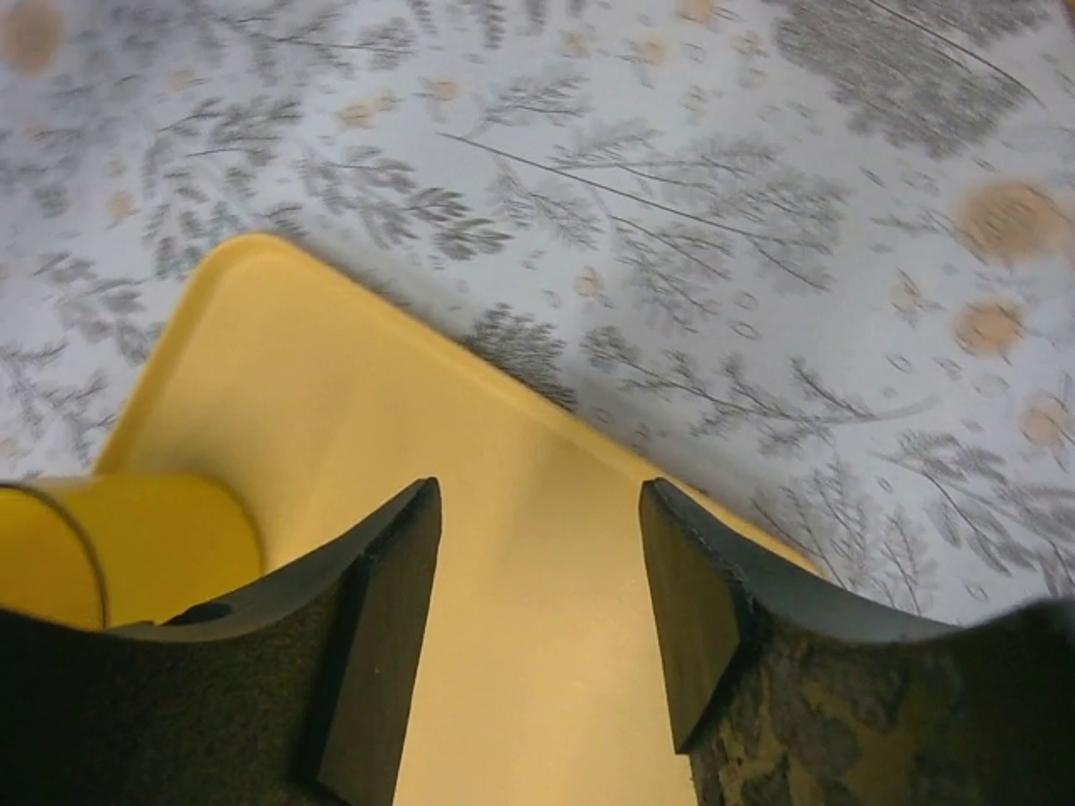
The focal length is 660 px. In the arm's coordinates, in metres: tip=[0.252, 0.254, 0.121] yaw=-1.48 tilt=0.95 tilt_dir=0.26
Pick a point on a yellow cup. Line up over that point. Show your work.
Yellow cup: at (103, 553)
Spot straight below the gripper: (609, 473)
Gap right in the image ≈ -0.152 m
Gap up in the image ≈ -0.024 m
Image right, in the arm's axes = (cos(yaw), sin(yaw)) = (cos(-1.48), sin(-1.48)) = (0.091, -0.996)
Image up, in the arm's axes = (-sin(yaw), cos(yaw)) = (0.996, 0.091)
Move = gap right * image right + gap up * image up = -0.152 * (0.091, -0.996) + (-0.024) * (0.996, 0.091) = (-0.038, 0.149) m
New position = tip + move = (0.252, 0.254) + (-0.038, 0.149) = (0.214, 0.403) m
Distance to move = sqrt((-0.038)^2 + 0.149^2) = 0.154 m
Already lined up (within 0.02 m)? 0.154 >= 0.02, so no
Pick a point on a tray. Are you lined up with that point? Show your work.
Tray: at (289, 387)
Spot straight below the gripper: (609, 473)
Gap right in the image ≈ -0.140 m
Gap up in the image ≈ 0.037 m
Image right, in the arm's axes = (cos(yaw), sin(yaw)) = (cos(-1.48), sin(-1.48)) = (0.091, -0.996)
Image up, in the arm's axes = (-sin(yaw), cos(yaw)) = (0.996, 0.091)
Move = gap right * image right + gap up * image up = -0.140 * (0.091, -0.996) + 0.037 * (0.996, 0.091) = (0.024, 0.143) m
New position = tip + move = (0.252, 0.254) + (0.024, 0.143) = (0.276, 0.397) m
Distance to move = sqrt(0.024^2 + 0.143^2) = 0.145 m
Lined up (within 0.02 m)? 0.145 >= 0.02, so no
